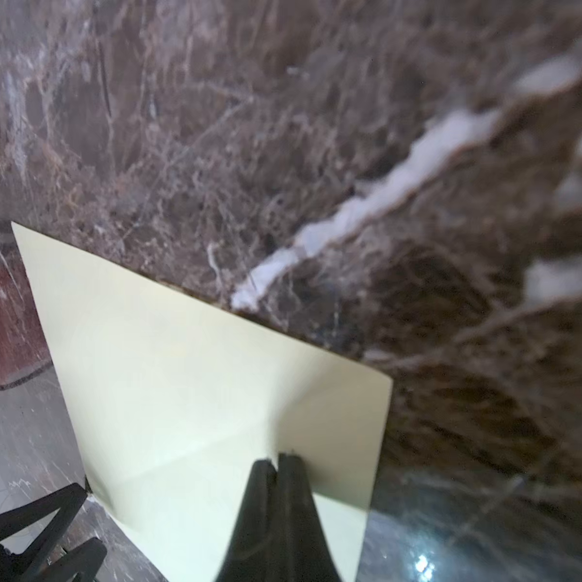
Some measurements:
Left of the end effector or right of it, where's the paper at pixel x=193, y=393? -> Left
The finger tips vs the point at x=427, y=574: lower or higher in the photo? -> Higher
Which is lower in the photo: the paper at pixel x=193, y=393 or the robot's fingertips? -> The robot's fingertips
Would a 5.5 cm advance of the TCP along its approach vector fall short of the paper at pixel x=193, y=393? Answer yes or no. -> No
